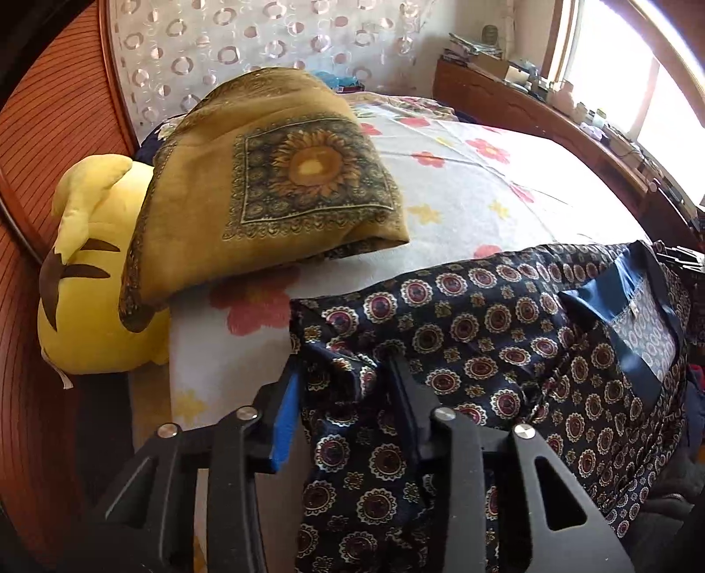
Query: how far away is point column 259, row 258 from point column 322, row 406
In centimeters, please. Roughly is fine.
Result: About 7 cm, straight-line.
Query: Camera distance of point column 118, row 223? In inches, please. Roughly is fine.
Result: It's roughly 11 in from the lens.
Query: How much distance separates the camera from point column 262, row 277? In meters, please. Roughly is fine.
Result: It's roughly 0.15 m from the lens.
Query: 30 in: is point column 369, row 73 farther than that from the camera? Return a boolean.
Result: True
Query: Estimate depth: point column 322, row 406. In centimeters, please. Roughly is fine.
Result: It's roughly 10 cm from the lens.
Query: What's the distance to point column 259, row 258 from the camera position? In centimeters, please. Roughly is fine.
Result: Approximately 13 cm.
